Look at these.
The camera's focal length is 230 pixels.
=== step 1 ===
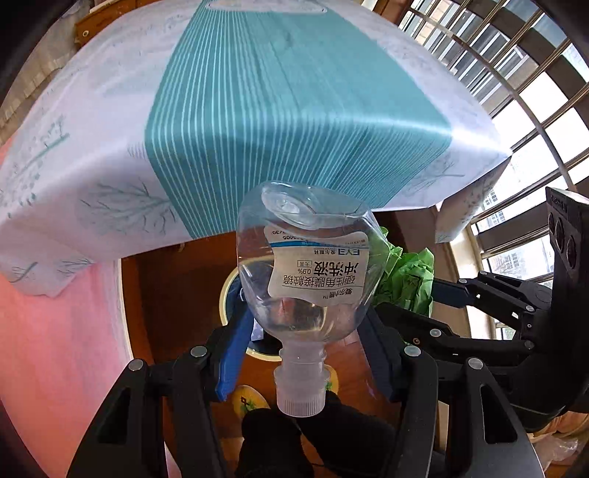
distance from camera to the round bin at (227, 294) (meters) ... 0.459
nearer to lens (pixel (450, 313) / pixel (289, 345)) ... pixel (289, 345)
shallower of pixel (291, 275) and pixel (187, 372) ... pixel (187, 372)
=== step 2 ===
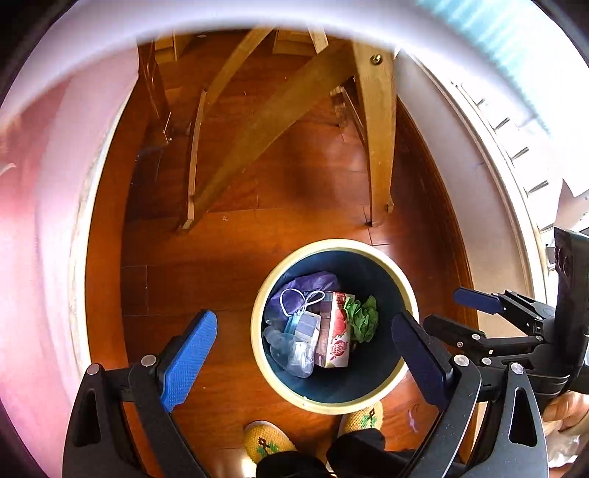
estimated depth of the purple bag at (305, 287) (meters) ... 0.406
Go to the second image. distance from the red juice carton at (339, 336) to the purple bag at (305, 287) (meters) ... 0.110
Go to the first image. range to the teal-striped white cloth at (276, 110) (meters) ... 0.104
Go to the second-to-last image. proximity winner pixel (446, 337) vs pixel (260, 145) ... pixel (446, 337)
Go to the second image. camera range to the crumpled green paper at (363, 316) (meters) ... 0.373
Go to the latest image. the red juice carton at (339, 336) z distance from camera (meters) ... 0.382
